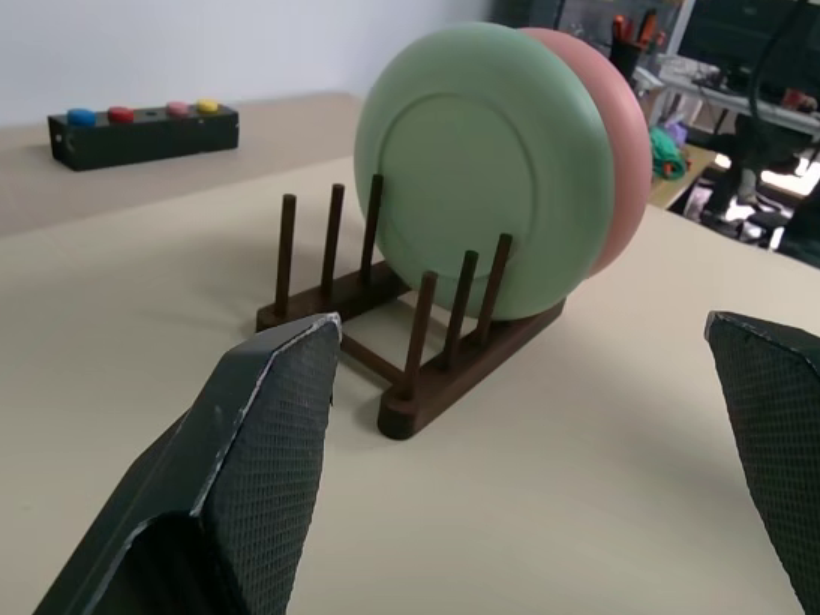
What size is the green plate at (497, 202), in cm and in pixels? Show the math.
Actual size ≈ 18.0 cm
Endpoints: (429, 36), (542, 310)
Size in pixels = √((542 - 429)² + (310 - 36)²) = 296 px
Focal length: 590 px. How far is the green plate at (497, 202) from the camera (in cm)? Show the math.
Depth = focal length × actual size / size in pixels = 590 × 18.0 / 296 = 35.9 cm
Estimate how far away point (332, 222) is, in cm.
37.3
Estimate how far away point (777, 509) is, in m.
0.080
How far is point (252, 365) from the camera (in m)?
0.074
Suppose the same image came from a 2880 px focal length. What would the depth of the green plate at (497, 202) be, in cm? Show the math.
Depth = focal length × actual size / size in pixels = 2880 × 18.0 / 296 = 175.1 cm
